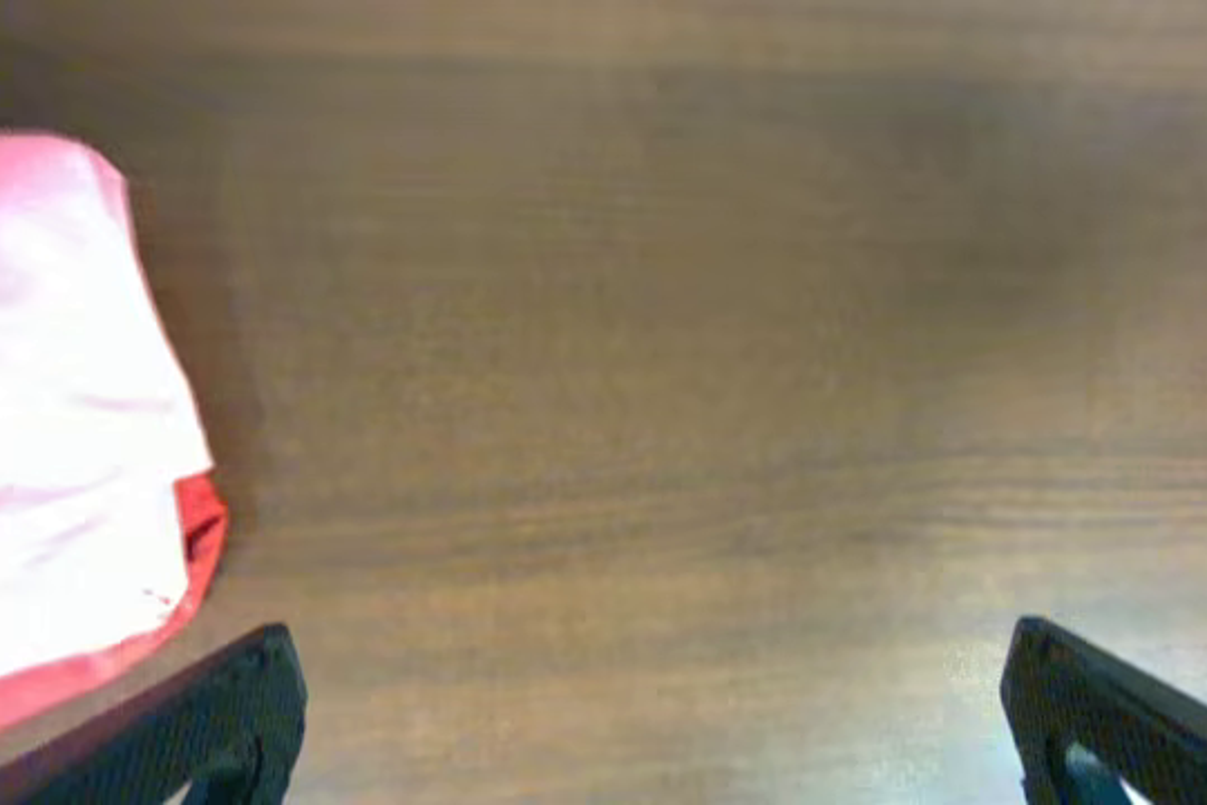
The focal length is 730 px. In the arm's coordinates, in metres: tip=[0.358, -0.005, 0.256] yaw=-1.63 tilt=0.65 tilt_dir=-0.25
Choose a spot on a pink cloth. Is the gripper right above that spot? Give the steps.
Pink cloth: pixel (72, 439)
Spot straight below the gripper: (579, 569)
Gap right in the picture: about -0.206 m
Gap up in the picture: about 0.052 m
Picture right, in the arm's axes = (cos(yaw), sin(yaw)) = (cos(-1.63), sin(-1.63)) = (-0.059, -0.998)
Picture up, in the arm's axes = (-sin(yaw), cos(yaw)) = (0.998, -0.059)
Move = gap right * picture right + gap up * picture up = -0.206 * (-0.059, -0.998) + 0.052 * (0.998, -0.059) = (0.064, 0.203) m
New position = tip + move = (0.358, -0.005) + (0.064, 0.203) = (0.422, 0.198) m
Length of the move = sqrt(0.064^2 + 0.203^2) = 0.213 m
Lined up (within 0.02 m)? 0.213 >= 0.02, so no
